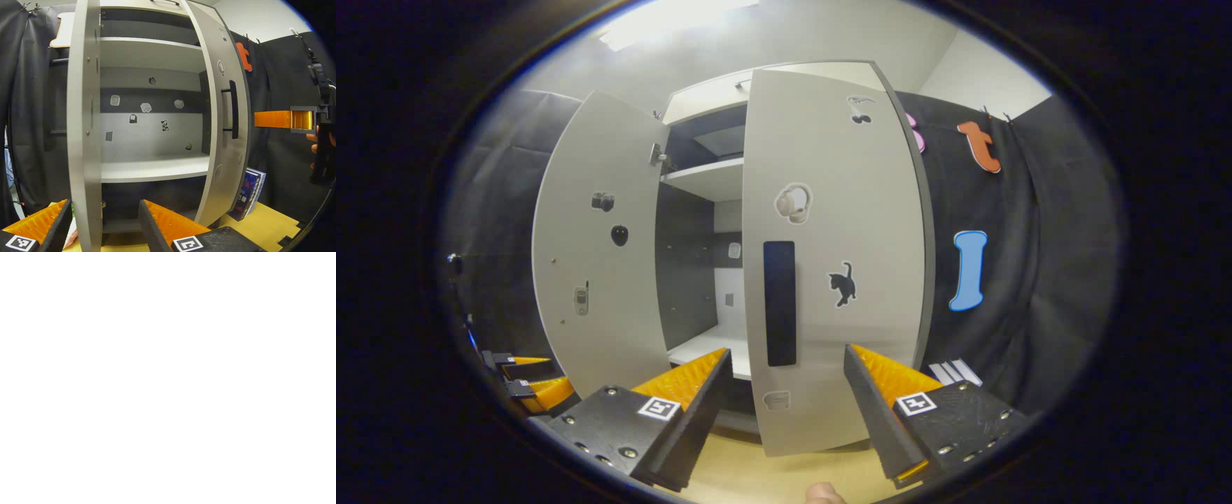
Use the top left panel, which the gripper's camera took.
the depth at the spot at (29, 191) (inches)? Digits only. 19.5
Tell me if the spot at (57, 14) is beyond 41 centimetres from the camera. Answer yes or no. Yes.
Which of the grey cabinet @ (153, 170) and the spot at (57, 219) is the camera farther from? grey cabinet @ (153, 170)
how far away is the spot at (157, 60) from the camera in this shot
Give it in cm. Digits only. 59.6
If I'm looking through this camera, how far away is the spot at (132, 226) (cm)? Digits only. 38.1
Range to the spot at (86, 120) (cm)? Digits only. 14.2
